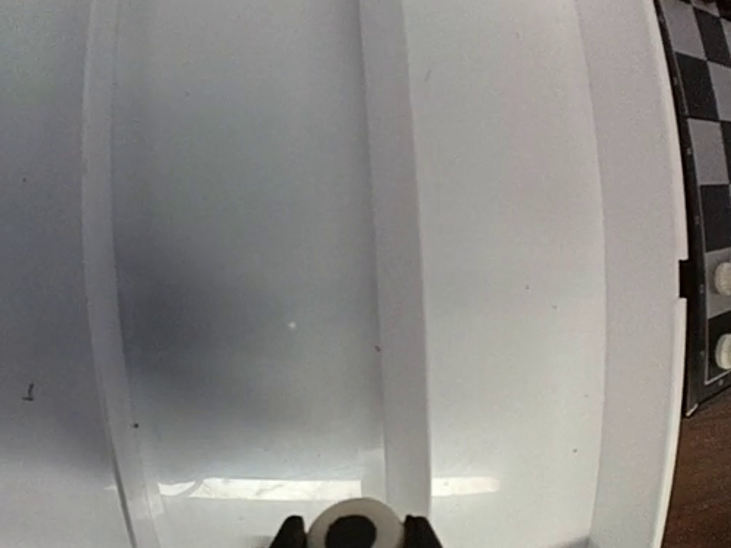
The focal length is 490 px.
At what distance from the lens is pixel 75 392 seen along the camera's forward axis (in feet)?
0.40

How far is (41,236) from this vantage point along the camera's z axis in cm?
11.9

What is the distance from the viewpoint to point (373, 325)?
15.2 cm

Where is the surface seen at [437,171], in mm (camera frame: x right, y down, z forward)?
(24, -34, 158)

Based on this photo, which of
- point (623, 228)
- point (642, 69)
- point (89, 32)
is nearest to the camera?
point (89, 32)

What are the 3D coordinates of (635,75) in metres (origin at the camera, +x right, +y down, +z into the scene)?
(0.103, -0.076, 0.158)

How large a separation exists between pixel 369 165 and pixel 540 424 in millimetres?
116

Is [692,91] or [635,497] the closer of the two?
[635,497]

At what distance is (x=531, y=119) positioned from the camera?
0.17 meters

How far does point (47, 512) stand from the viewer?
4.65 inches

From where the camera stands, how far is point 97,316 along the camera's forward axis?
4.90 inches

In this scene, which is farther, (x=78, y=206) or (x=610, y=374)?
(x=610, y=374)

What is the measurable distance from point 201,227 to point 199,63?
0.05m

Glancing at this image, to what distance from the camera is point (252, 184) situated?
13.9 centimetres

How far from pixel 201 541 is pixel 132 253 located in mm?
92

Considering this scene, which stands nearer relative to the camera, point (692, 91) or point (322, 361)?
point (322, 361)

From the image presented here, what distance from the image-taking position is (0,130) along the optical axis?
0.369 feet

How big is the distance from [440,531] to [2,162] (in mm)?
191

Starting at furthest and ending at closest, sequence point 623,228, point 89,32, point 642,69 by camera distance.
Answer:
point 623,228 > point 642,69 > point 89,32

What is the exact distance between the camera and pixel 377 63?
0.15 meters

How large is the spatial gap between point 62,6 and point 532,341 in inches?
7.73

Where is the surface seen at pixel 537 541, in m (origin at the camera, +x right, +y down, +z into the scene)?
(0.074, 0.113, 0.180)

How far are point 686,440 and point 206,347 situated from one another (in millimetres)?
246
